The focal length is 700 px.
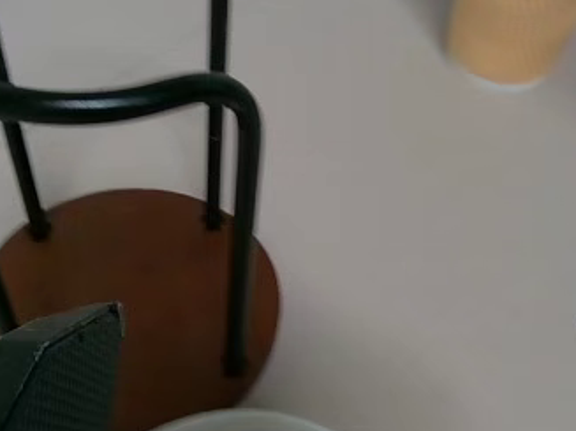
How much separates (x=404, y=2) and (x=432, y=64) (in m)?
0.056

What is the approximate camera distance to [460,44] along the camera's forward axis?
0.361m

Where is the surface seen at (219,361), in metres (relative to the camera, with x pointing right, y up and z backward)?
(-0.023, -0.049, -0.229)

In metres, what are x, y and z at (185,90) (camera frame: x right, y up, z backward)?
(-0.019, 0.023, -0.131)

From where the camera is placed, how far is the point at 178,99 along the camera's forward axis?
0.131 meters

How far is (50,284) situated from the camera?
244 millimetres

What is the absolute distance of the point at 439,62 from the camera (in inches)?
14.72

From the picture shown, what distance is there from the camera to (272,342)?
0.785 ft

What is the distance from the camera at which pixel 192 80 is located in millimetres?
132

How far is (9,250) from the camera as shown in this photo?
0.831 feet

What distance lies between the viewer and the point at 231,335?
20.9 centimetres

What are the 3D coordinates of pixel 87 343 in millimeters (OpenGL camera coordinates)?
(-26, -17, -88)

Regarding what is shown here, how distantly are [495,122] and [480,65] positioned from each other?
3.3cm

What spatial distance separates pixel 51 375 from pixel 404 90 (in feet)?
0.998

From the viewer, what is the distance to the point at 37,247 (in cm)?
25.5
